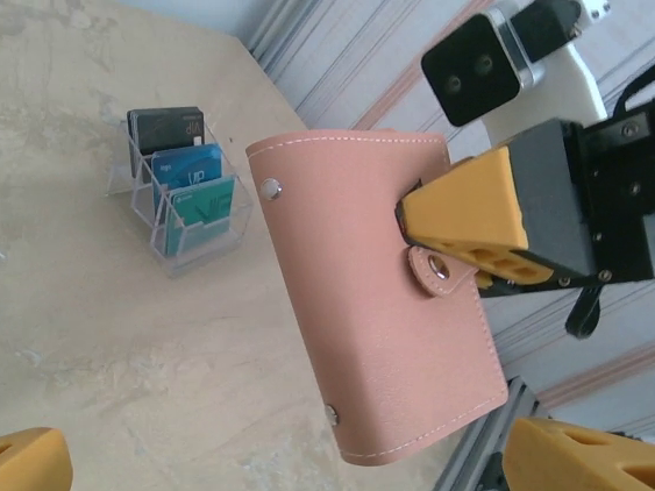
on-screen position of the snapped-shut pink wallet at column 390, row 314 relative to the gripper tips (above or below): above
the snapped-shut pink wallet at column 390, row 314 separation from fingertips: 7 centimetres
